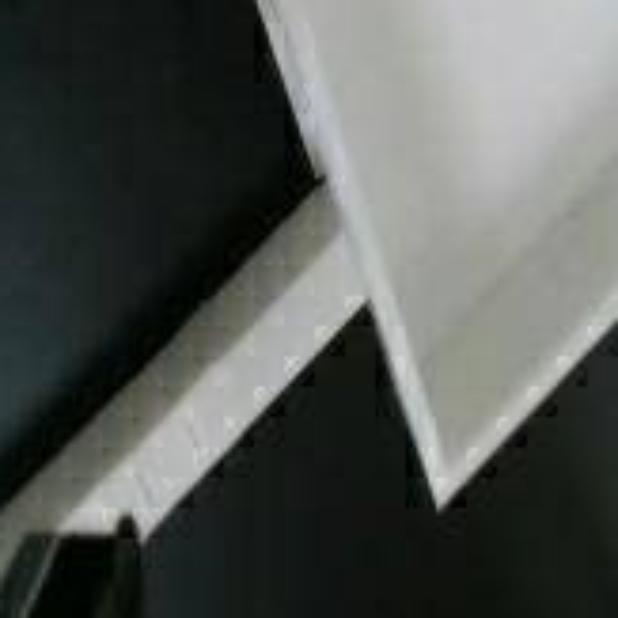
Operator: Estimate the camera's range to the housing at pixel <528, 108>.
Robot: 145 mm
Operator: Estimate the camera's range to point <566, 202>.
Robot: 154 mm
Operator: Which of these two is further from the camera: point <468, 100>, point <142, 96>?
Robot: point <142, 96>
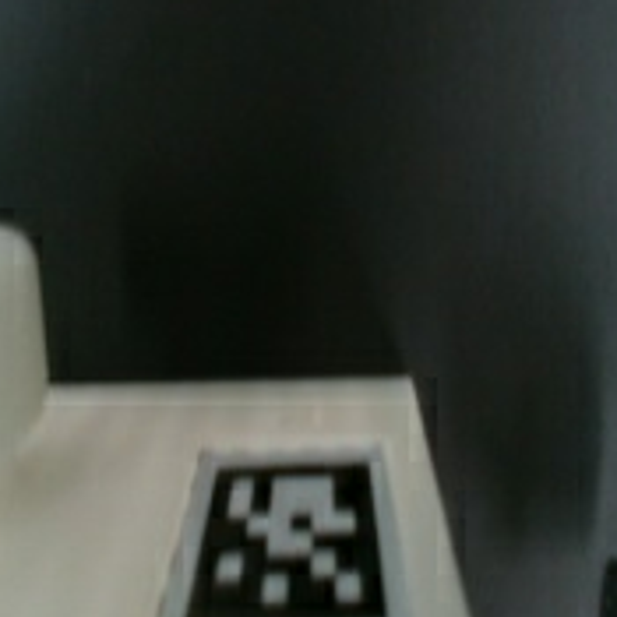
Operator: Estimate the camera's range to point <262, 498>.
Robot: 67 mm
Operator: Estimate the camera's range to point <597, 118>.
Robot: 80 mm
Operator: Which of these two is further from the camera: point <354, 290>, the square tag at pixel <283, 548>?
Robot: point <354, 290>
